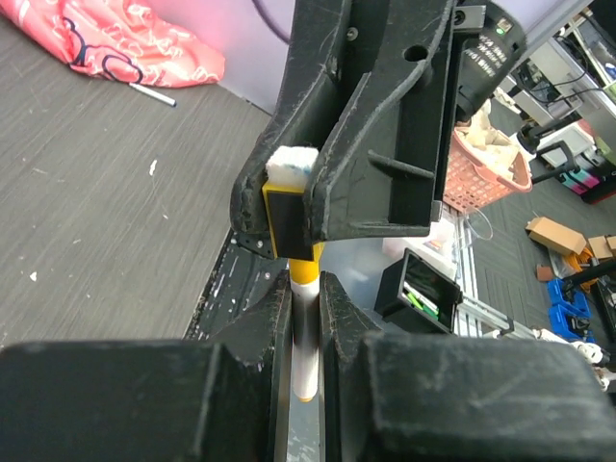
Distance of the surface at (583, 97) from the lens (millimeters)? That's 813 mm.
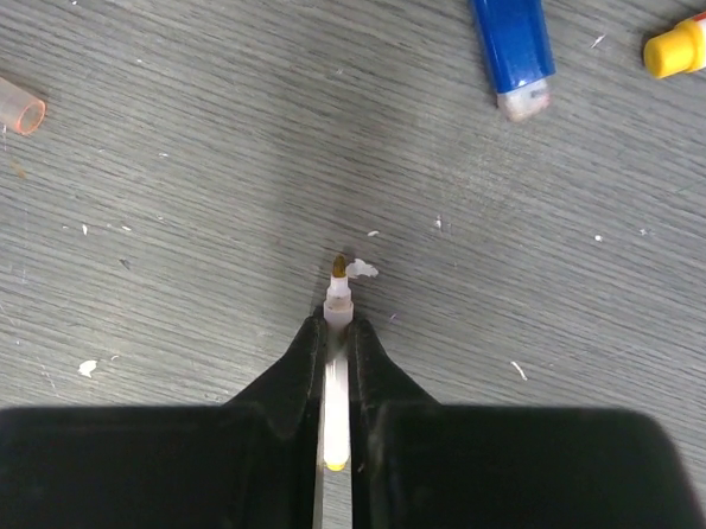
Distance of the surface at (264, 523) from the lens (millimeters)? That's 41 mm.
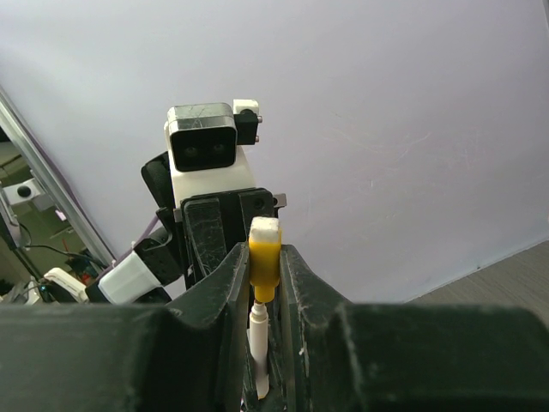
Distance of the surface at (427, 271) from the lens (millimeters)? That's 776 mm.
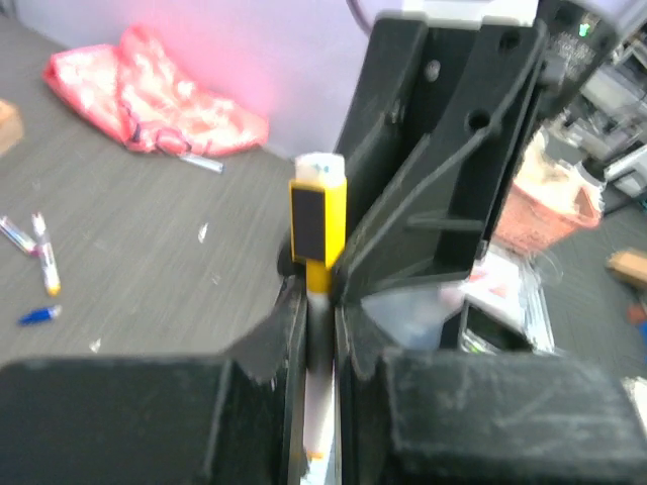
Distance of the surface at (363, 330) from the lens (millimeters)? That's 95 mm.
